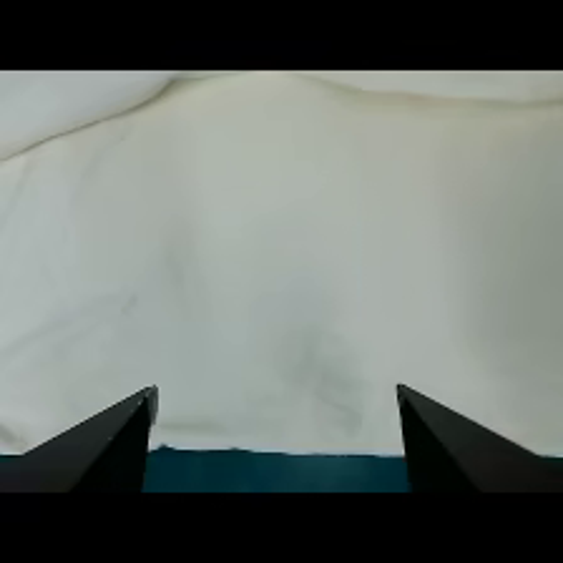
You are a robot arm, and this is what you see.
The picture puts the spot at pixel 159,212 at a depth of 299 millimetres.
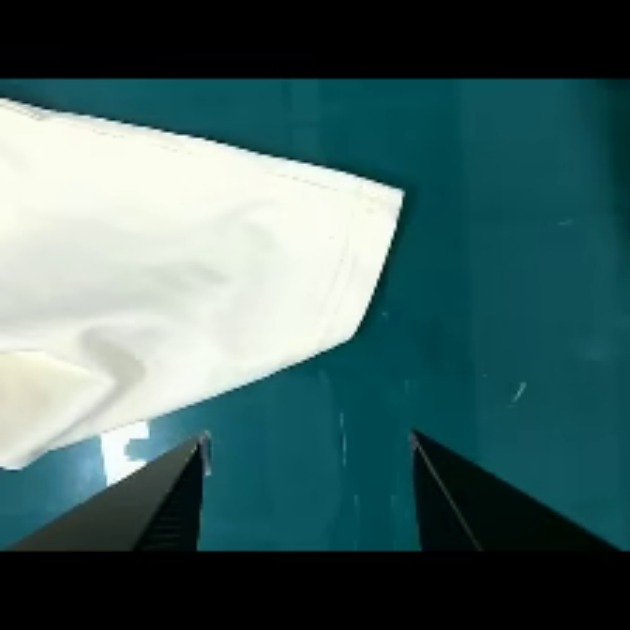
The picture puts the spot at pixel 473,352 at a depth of 300 millimetres.
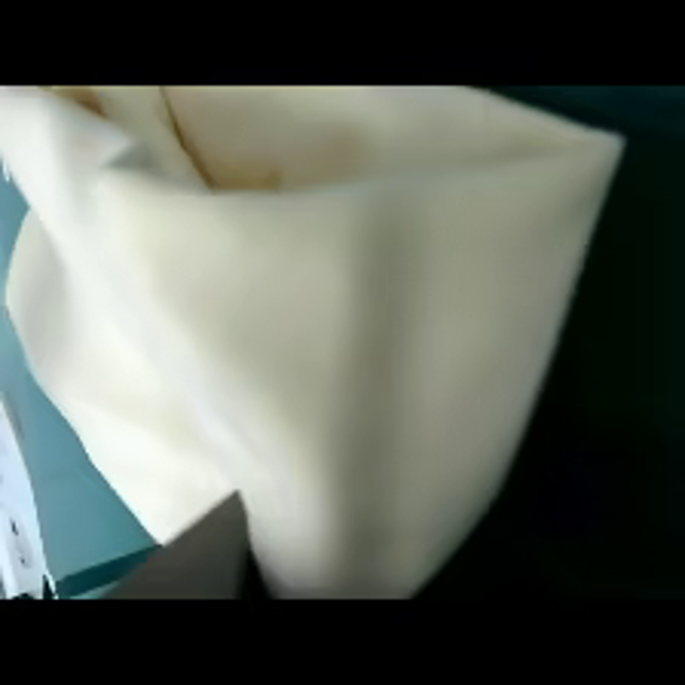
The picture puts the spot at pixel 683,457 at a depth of 99 millimetres.
